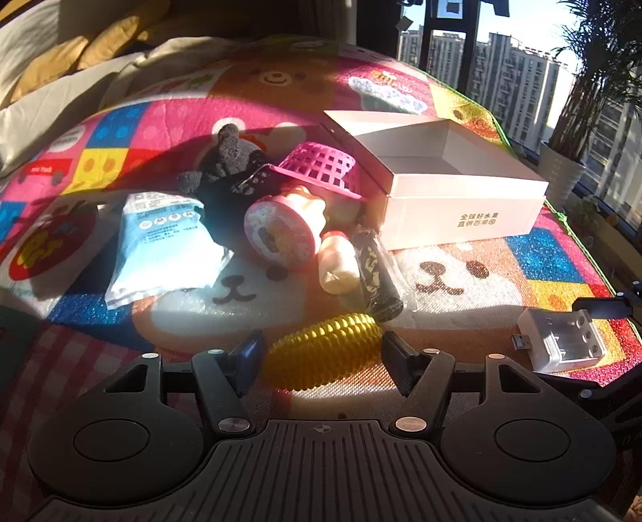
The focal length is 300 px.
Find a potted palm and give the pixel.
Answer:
[577,121]

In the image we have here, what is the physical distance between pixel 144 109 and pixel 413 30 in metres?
3.532

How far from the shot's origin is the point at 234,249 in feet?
0.753

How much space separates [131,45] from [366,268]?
1184 mm

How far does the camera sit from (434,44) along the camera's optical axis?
2.356 m

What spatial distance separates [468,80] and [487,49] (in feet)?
1.260

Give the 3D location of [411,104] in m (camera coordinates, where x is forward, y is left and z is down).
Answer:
(0.464, -0.161, -0.288)

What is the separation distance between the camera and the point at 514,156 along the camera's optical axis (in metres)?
0.434

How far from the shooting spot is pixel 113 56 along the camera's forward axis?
0.698 meters

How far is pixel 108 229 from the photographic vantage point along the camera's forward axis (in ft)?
0.784

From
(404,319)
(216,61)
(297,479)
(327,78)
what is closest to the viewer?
(297,479)

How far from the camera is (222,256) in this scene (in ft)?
0.657

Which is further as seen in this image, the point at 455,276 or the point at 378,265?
the point at 455,276

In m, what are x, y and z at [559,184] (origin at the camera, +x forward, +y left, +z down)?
(1.258, -1.357, -0.462)

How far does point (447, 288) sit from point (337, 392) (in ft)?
0.392

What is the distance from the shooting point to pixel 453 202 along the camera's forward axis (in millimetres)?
223

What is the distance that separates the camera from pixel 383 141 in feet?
1.240

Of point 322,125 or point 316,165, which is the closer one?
point 316,165
